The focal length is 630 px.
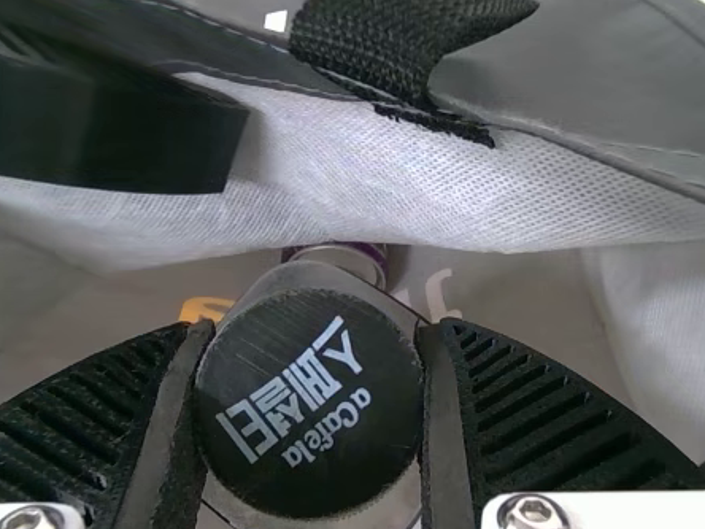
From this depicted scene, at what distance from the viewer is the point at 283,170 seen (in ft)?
0.54

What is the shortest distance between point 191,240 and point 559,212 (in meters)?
0.10

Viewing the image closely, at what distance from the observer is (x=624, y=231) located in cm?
12.7

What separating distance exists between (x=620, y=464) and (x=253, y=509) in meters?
0.06

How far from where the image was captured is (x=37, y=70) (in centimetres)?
11.7

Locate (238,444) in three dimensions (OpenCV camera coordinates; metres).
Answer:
(-0.018, 0.029, 0.098)

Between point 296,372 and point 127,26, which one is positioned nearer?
point 296,372

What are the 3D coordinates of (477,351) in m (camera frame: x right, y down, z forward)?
(0.021, 0.015, 0.105)

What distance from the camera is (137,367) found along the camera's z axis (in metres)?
0.10

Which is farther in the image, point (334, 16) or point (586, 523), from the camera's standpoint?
point (334, 16)

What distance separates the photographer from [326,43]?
106mm

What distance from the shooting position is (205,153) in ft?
0.49

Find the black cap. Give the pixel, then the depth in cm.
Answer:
(310, 402), 9.7 cm

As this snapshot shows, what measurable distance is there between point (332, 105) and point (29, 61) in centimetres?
6.1

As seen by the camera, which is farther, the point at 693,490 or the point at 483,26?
the point at 483,26

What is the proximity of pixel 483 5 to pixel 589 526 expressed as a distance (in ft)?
0.29

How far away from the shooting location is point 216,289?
350 mm

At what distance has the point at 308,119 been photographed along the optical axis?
0.490 ft
